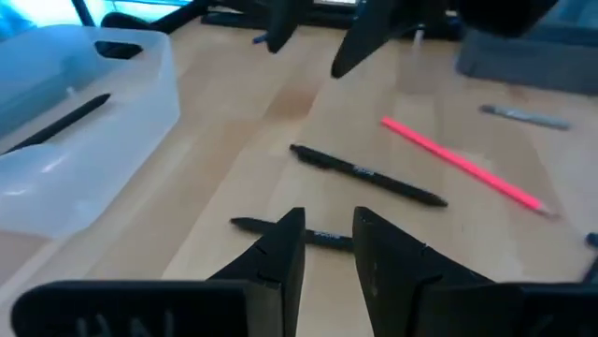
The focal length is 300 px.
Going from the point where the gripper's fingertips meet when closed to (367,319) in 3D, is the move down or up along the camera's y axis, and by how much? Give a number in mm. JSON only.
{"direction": "down", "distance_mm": 70}

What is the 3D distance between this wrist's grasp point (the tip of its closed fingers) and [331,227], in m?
0.123

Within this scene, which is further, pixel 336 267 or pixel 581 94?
pixel 581 94

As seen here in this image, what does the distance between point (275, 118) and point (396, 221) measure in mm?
173

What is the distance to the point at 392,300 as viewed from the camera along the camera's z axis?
6.8cm

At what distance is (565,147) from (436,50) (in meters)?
0.250

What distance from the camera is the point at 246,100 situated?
0.361m

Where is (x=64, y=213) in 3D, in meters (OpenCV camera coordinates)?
(-0.166, 0.029, 0.210)

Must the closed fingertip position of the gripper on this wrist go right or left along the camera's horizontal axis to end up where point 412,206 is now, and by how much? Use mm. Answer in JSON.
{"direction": "right", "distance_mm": 80}

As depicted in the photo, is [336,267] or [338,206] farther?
[338,206]

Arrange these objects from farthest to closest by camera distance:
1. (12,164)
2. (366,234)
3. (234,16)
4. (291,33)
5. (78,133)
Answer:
(234,16) → (78,133) → (12,164) → (291,33) → (366,234)

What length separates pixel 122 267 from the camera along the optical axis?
202mm

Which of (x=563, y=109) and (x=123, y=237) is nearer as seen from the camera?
(x=123, y=237)

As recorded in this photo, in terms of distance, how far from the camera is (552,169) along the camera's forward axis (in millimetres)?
280

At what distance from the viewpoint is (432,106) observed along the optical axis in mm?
358

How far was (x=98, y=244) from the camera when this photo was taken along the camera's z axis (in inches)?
8.46

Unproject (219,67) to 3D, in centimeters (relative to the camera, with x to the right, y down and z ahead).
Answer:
(-11.6, -14.5, 42.2)

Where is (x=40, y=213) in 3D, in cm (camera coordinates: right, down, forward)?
(-17.7, 2.9, 20.3)

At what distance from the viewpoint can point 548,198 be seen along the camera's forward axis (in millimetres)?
253

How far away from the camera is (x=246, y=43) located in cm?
48.9

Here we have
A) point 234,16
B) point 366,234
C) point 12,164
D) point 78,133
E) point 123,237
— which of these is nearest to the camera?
point 366,234

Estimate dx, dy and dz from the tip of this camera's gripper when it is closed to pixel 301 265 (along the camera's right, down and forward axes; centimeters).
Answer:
(-1.0, 0.9, -1.9)

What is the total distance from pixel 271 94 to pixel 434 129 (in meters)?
0.192

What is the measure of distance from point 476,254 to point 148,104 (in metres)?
0.293

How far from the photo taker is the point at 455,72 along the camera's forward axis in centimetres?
42.3

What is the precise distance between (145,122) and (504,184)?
322 mm

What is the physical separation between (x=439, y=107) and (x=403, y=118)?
0.055 m
